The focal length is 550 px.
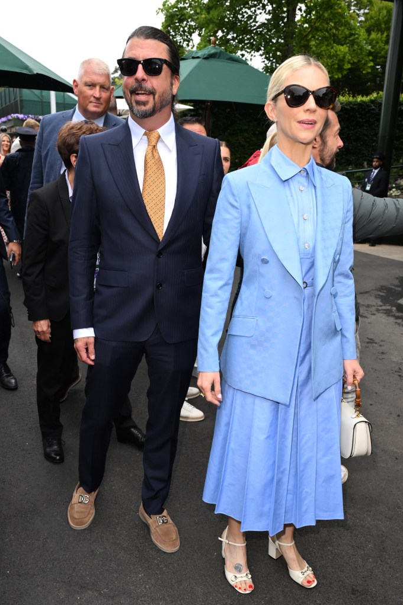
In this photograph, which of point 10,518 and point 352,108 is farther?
point 352,108

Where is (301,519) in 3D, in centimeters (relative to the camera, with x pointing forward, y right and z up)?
(247, 45, -98)

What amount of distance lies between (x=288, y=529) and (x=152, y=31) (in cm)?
244

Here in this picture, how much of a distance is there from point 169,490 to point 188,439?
0.81m

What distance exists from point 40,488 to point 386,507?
210 centimetres

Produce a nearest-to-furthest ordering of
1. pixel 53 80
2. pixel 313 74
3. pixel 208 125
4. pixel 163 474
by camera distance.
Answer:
pixel 313 74, pixel 163 474, pixel 53 80, pixel 208 125

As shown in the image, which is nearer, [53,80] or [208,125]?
[53,80]

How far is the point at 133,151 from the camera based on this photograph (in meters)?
2.57

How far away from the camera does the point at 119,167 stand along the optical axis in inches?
98.4

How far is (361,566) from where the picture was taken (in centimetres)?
275

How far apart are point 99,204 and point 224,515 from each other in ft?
6.16

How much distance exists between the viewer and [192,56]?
8729 mm

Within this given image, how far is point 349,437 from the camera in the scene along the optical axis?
269 cm

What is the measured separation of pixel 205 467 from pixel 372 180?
1116 cm

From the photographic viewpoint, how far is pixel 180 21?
79.2 feet

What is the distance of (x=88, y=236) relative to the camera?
2.59 meters

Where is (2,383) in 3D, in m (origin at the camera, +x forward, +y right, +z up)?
(4.80, -1.75, -0.71)

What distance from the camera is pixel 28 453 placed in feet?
12.3

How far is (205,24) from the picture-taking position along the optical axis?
21771mm

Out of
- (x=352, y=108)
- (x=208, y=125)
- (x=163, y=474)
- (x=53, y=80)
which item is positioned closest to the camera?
(x=163, y=474)

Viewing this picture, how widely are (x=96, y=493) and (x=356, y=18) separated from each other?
25484 millimetres

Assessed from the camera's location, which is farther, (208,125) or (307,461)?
(208,125)

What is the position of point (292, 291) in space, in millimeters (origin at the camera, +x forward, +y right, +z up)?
(2238, 372, 46)
